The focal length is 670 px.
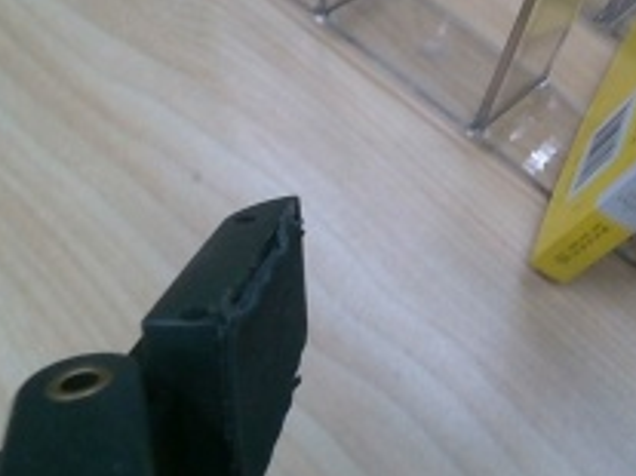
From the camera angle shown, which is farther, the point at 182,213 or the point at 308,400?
the point at 182,213

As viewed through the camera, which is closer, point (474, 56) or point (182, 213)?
point (182, 213)

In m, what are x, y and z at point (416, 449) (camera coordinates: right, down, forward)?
(0.027, 0.057, 0.183)

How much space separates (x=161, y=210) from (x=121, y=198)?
1.3cm

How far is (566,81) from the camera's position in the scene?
0.262 metres

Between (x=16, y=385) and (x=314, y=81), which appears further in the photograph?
(x=314, y=81)

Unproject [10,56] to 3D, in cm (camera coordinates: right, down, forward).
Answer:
(-10.5, -6.4, 24.9)

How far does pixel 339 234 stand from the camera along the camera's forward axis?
0.218 metres

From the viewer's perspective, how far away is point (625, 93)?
8.21 inches

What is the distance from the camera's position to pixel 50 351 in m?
0.195

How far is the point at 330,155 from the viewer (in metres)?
0.235

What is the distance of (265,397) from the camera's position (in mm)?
82

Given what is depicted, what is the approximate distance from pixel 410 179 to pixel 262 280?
157 mm

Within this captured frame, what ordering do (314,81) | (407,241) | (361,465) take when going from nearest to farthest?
(361,465) → (407,241) → (314,81)

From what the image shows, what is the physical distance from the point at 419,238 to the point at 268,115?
0.233ft

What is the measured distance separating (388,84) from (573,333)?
0.382ft

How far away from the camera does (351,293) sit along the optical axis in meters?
0.207

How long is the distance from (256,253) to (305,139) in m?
0.157

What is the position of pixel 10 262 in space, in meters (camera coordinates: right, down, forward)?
(-0.085, 0.006, 0.208)

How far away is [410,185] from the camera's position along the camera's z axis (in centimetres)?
23.0

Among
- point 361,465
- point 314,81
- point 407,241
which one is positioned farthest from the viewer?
point 314,81

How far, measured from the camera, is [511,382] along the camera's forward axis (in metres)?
0.194

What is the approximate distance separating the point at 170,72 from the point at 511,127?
0.417ft
